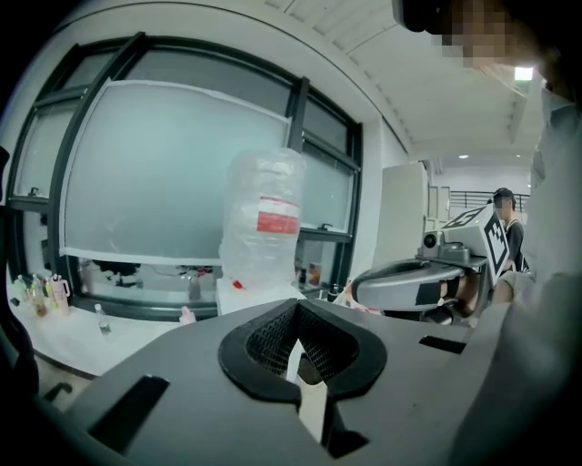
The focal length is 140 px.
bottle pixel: column 265, row 219
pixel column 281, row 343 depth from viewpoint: 0.08m
